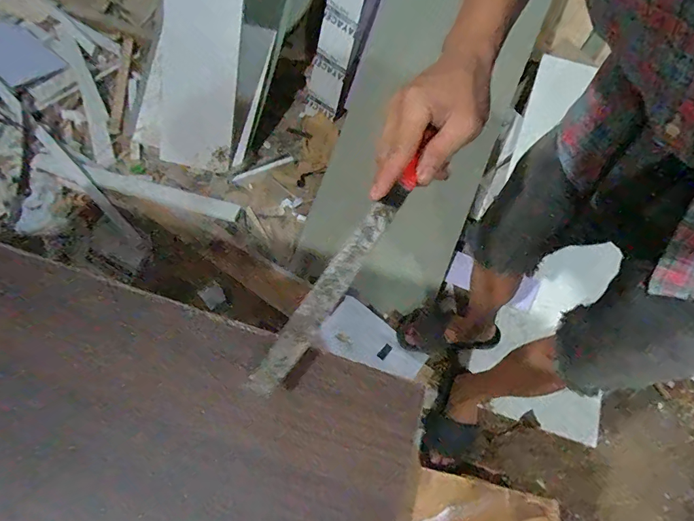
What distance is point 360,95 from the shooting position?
1475 millimetres

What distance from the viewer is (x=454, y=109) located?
0.337 m

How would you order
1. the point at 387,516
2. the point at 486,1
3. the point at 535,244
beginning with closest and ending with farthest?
the point at 387,516 < the point at 486,1 < the point at 535,244

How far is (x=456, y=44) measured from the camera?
13.56 inches

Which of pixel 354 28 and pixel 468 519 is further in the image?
pixel 354 28

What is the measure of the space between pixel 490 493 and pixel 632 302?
36.8 cm

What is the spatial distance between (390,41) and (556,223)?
3.677 ft

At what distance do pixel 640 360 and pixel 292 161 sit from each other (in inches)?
46.48

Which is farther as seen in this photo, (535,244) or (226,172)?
(226,172)

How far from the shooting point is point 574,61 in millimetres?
1206

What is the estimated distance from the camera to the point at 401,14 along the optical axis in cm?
135.3

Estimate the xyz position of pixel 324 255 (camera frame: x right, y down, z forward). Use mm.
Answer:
(-68, -15, 1220)

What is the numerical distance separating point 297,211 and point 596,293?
3.007 feet

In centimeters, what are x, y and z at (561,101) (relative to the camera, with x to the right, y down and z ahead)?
(65.7, -48.7, 123.6)

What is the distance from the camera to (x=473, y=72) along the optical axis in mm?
337

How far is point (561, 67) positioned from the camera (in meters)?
1.199

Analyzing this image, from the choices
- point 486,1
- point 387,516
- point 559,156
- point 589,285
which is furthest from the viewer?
point 589,285

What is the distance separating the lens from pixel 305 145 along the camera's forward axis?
1.480m

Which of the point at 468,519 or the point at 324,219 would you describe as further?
the point at 324,219

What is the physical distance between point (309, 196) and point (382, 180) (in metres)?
1.107

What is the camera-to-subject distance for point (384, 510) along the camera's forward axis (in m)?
0.261

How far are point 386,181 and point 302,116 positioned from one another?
1305mm

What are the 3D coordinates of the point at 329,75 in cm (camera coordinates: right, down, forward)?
(-6.2, -66.6, 145.2)
